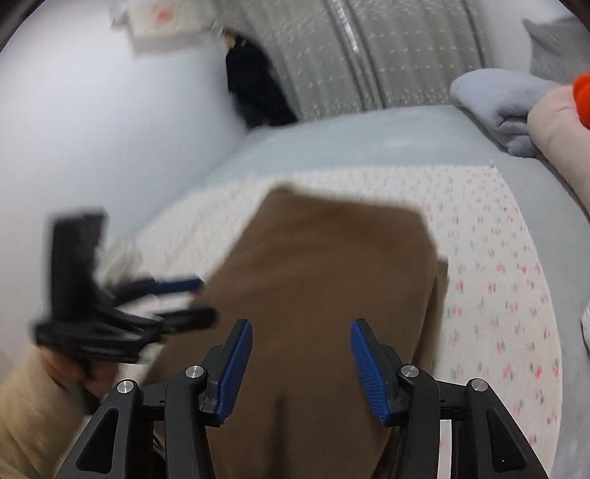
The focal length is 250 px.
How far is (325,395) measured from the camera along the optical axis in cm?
14.8

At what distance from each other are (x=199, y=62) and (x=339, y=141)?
184.1 centimetres

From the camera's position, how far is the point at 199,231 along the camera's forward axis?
641 millimetres

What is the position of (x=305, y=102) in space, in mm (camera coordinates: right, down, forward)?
(96, -1413, 2243)

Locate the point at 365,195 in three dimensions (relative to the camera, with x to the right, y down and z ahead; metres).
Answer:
(0.159, -0.101, 0.537)

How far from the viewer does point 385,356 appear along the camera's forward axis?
0.08 metres

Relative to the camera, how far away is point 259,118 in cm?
227.4

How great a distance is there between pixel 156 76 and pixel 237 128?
3.333ft

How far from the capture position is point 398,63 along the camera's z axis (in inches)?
64.03

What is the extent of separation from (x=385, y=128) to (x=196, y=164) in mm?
1501

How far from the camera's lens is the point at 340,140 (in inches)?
39.25

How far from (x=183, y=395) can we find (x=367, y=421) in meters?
0.13

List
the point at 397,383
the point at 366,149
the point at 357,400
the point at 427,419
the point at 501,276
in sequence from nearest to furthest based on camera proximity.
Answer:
the point at 427,419
the point at 397,383
the point at 357,400
the point at 501,276
the point at 366,149

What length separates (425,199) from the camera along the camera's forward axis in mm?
469

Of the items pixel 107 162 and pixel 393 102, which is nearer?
pixel 107 162

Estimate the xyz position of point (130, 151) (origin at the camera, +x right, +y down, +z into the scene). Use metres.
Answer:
(-1.122, -0.618, 1.334)

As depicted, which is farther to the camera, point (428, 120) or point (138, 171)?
point (138, 171)

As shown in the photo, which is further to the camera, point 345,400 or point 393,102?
point 393,102

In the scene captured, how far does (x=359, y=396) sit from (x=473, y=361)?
6.52 inches

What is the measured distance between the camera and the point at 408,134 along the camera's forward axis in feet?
2.85

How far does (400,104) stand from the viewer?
6.283 ft

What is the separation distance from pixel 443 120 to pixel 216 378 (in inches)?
52.53

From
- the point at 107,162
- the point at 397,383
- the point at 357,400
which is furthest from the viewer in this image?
the point at 107,162
